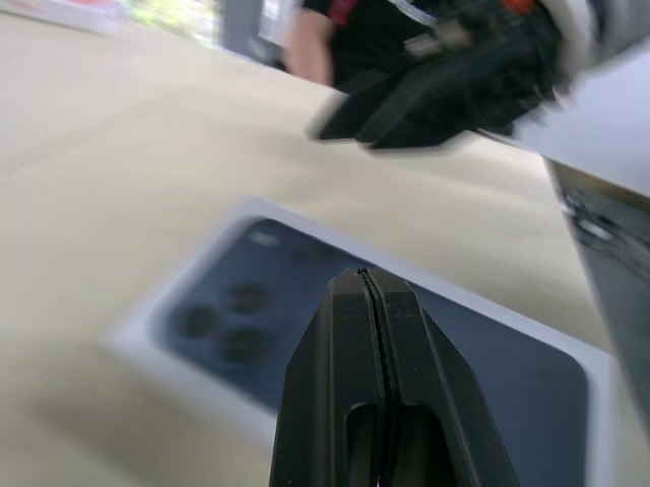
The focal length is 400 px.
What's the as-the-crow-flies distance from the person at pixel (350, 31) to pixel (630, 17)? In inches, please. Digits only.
32.5

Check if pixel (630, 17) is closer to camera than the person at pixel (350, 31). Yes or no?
yes

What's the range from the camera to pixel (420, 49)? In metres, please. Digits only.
0.185

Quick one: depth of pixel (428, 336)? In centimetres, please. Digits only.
6.8

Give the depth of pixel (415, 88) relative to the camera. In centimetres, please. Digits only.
15.5

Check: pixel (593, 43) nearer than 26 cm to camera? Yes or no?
yes

